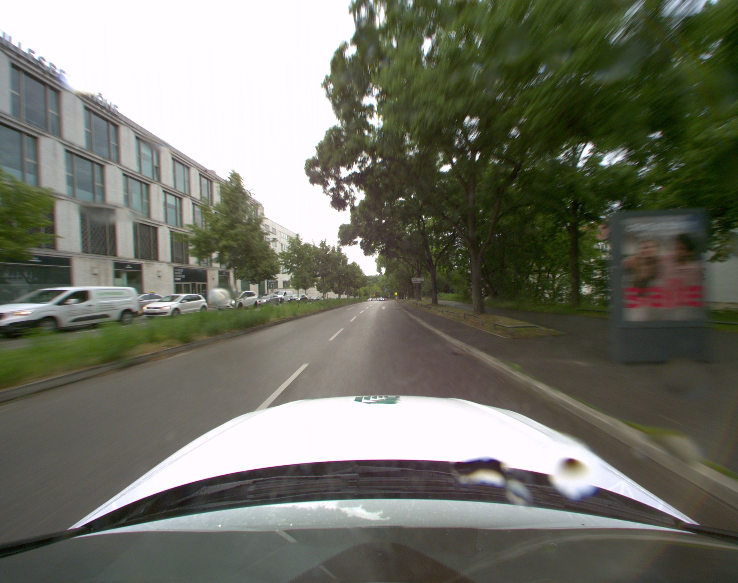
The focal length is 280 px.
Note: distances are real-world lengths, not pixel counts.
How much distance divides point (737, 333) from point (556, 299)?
12.8 meters

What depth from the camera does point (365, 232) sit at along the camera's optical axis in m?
22.1

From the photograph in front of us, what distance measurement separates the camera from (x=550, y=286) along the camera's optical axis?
23.0 metres

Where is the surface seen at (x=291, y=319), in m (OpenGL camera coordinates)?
(-4.39, -1.60, -16.16)

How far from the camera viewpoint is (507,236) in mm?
20682

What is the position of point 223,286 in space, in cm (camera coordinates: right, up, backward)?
(-3341, 107, -6497)

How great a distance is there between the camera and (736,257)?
17.0 m

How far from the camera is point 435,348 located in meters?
7.38

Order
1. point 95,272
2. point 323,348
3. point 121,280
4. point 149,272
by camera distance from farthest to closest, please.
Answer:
point 149,272, point 121,280, point 95,272, point 323,348

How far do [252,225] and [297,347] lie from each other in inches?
280

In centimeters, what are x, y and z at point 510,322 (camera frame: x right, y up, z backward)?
(499, -108, -970)

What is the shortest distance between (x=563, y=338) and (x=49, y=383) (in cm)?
1050

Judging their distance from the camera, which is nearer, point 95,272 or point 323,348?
point 323,348

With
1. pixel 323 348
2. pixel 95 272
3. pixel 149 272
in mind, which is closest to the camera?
pixel 323 348

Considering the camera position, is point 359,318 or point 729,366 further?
point 359,318

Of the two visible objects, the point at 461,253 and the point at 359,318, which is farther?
the point at 461,253

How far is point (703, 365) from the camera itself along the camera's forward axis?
4369 mm

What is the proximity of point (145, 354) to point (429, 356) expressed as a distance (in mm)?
6657

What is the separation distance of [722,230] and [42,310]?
1232 inches

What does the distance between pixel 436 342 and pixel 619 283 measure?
181 inches

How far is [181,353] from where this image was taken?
7.40 m

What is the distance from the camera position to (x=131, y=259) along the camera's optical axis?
24988 mm

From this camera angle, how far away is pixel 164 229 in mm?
28766
